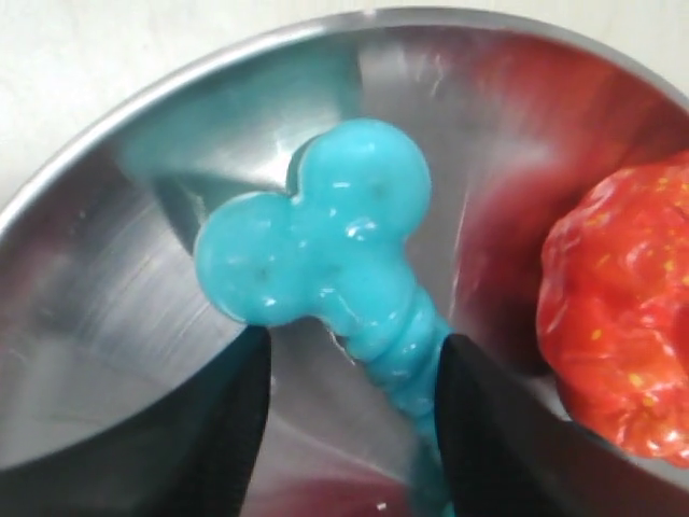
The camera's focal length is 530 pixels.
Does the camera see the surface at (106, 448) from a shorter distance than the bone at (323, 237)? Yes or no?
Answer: Yes.
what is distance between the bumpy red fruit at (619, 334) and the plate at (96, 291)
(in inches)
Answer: Approx. 4.5 in.
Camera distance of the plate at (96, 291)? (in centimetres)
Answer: Approx. 12.3 cm.
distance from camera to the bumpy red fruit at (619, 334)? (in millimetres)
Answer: Approx. 112 mm.
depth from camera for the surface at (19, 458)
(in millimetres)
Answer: Approx. 120 mm.
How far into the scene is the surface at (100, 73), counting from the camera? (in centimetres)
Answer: Approx. 12.0 cm.
